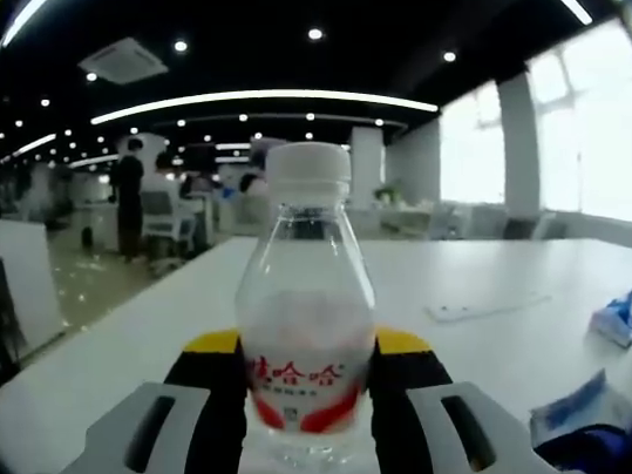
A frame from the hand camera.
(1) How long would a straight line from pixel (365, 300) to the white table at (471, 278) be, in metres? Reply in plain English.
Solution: The distance from pixel (365, 300) to the white table at (471, 278) is 0.49 m.
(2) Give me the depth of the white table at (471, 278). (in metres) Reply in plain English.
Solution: The depth of the white table at (471, 278) is 0.45 m.
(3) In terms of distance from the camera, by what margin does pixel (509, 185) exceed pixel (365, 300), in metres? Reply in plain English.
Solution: The camera's distance to pixel (509, 185) is greater than its distance to pixel (365, 300) by 2.29 m.
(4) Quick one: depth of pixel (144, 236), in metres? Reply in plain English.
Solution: The distance between the camera and pixel (144, 236) comes out to 2.26 m.
